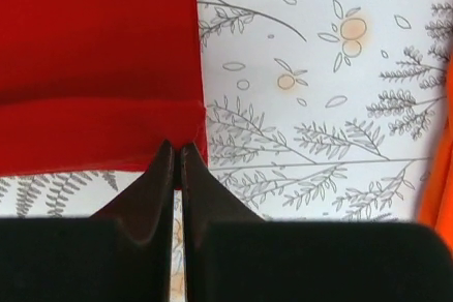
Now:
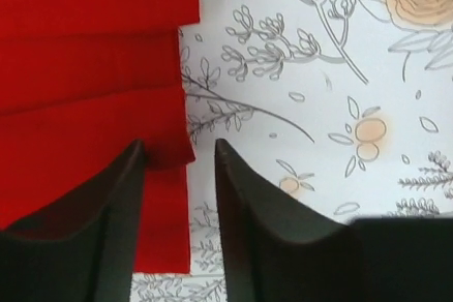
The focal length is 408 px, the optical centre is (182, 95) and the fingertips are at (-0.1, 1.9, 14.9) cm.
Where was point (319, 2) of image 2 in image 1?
out of view
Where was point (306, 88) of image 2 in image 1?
out of view
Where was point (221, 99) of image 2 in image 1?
[226, 5]
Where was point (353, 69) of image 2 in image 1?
out of view
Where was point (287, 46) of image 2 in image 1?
out of view
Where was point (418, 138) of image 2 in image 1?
[394, 34]
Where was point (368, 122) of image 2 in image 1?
[351, 21]
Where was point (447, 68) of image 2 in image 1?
out of view
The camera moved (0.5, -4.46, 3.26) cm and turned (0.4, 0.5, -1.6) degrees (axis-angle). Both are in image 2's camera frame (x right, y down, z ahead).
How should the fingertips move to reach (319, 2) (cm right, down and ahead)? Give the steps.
Same point in image 1: out of view, so can't triangulate
Estimated depth ≈ 15.8 cm
Right of the camera = (x − centre x) × depth ÷ focal length = (319 − 182) × 15.8 ÷ 408 = 5.3 cm
Down from the camera = (y − centre y) × depth ÷ focal length = (2 − 95) × 15.8 ÷ 408 = -3.6 cm
From the fingertips = (right, down, depth) − fingertips = (5.3, -3.6, 15.8) − (-0.1, 1.9, 14.9) = (5.4, -5.5, 0.9) cm
Is that point where the fingertips would close? no
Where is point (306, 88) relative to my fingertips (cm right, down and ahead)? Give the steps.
Same point in image 1: out of view, so can't triangulate
Estimated depth ≈ 16.8 cm
Right of the camera = (x − centre x) × depth ÷ focal length = (306 − 182) × 16.8 ÷ 408 = 5.1 cm
Down from the camera = (y − centre y) × depth ÷ focal length = (88 − 95) × 16.8 ÷ 408 = -0.3 cm
From the fingertips = (right, down, depth) − fingertips = (5.1, -0.3, 16.8) − (-0.1, 1.9, 14.9) = (5.2, -2.2, 1.9) cm
Is that point where the fingertips would close? no
